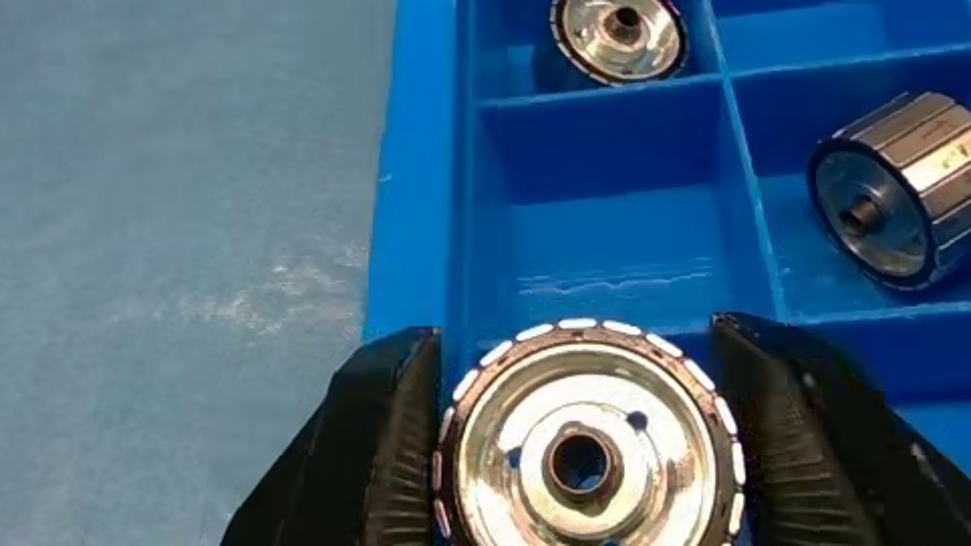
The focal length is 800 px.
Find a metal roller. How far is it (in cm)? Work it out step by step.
Location: (911, 184)
Edges: (866, 116), (963, 261)
Size in pixels = sqrt((963 - 866)**2 + (261 - 116)**2) = 174 px
Physical size ~ 2.9 cm
Depth = focal length * physical size / size in pixels = 800 * 2.9 / 174 = 13.3 cm
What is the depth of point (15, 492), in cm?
16.5
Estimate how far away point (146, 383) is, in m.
0.17
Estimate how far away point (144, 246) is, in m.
0.20
